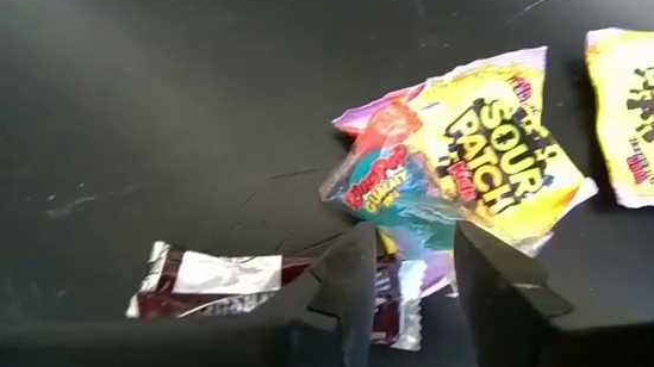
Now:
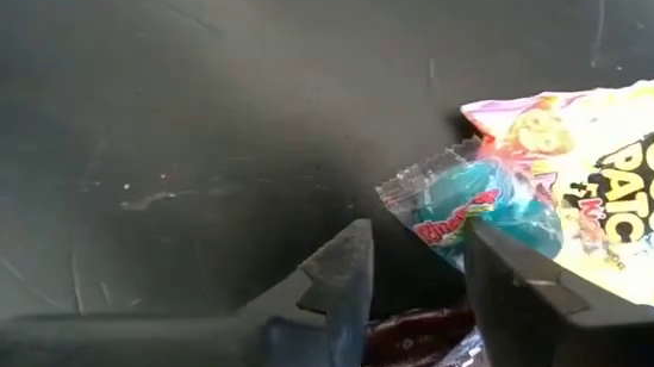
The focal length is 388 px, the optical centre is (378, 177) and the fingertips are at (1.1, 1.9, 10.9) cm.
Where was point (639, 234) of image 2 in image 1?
[499, 179]
